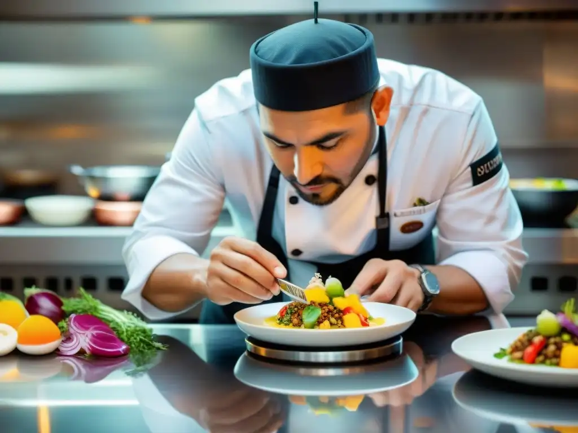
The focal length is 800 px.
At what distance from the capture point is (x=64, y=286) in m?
3.18

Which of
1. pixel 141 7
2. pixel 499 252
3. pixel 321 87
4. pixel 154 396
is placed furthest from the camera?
pixel 141 7

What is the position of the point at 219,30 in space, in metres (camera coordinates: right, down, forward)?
(-0.29, -0.77, 3.32)

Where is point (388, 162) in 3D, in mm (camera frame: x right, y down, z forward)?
(266, -146, 2141)

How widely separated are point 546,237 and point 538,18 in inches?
35.6

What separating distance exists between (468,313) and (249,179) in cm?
68

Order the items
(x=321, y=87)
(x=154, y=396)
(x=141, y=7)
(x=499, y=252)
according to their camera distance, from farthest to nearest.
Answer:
(x=141, y=7), (x=499, y=252), (x=321, y=87), (x=154, y=396)

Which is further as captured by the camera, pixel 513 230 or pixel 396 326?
pixel 513 230

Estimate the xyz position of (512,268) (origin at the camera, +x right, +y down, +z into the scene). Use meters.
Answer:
(0.58, 0.13, 2.07)

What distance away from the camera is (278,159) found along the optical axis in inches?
71.2

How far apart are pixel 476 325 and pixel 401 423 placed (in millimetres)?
764

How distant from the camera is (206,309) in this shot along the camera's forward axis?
7.54 ft

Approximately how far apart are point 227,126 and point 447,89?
0.61 meters

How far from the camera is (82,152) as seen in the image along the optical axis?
3424mm

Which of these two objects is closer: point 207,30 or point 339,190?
point 339,190

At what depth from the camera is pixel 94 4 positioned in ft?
9.73

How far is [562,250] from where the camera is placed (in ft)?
9.48

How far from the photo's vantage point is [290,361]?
1505 millimetres

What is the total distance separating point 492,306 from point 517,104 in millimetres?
1517

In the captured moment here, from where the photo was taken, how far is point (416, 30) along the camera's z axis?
10.7ft

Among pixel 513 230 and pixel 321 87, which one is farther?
pixel 513 230

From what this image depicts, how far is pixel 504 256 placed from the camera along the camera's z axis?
2064 millimetres

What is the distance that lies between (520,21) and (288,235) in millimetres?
1668
